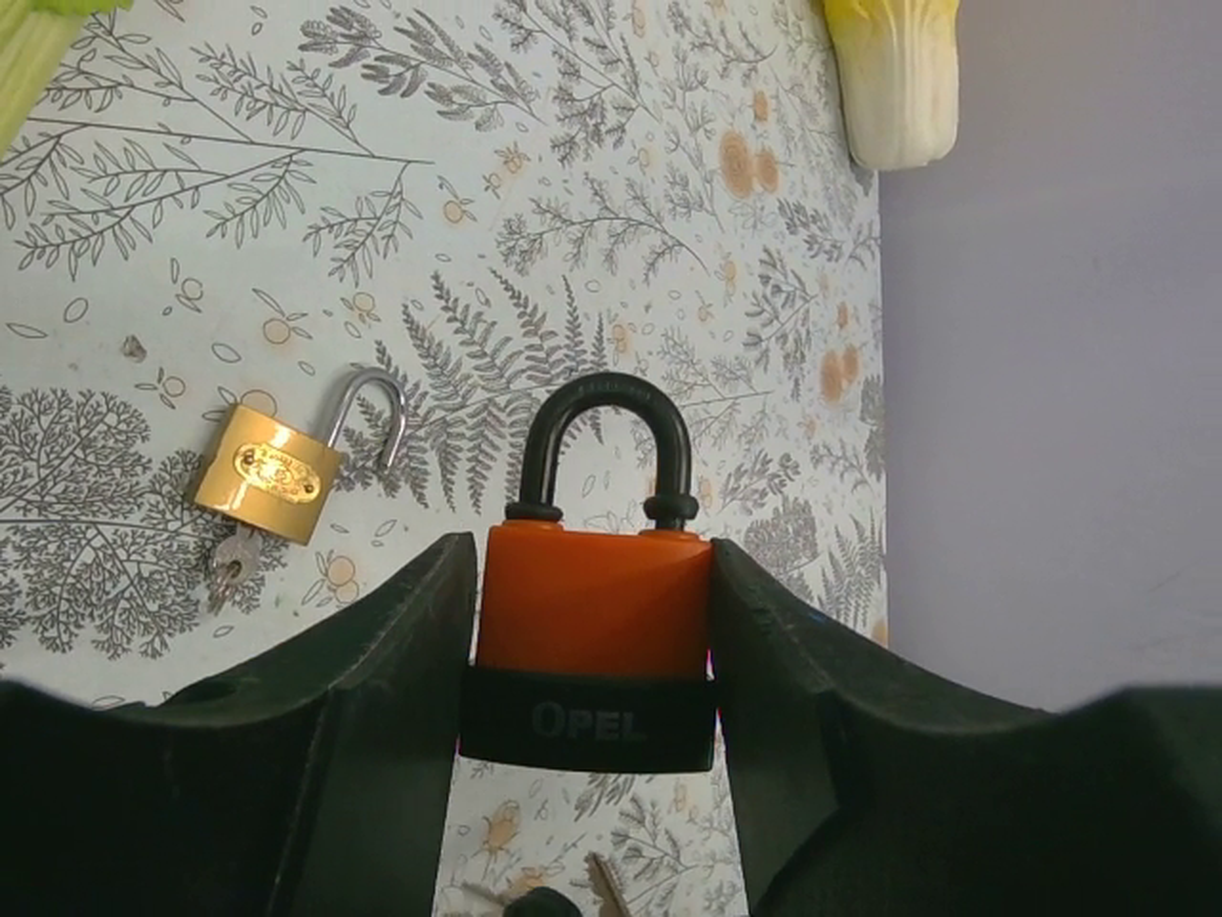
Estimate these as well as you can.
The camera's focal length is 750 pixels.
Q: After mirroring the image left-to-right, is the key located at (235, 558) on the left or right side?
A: right
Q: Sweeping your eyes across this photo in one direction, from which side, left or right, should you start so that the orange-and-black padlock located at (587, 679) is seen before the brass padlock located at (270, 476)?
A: right
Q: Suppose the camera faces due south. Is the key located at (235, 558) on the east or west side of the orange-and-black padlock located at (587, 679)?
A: east
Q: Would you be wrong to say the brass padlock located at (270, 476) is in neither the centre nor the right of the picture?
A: no
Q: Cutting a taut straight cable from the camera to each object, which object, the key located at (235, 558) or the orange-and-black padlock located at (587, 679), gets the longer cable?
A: the key
